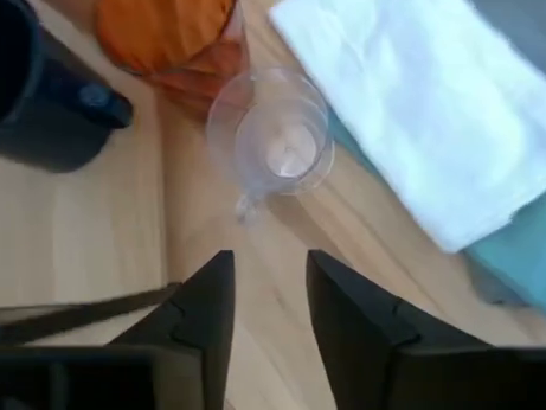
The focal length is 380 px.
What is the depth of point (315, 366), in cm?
27.6
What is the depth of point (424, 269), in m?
0.268
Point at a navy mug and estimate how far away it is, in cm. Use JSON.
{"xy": [1, 95], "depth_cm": 28.6}
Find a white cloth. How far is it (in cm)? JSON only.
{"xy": [473, 133], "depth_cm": 25.0}
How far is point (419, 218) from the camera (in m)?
0.253
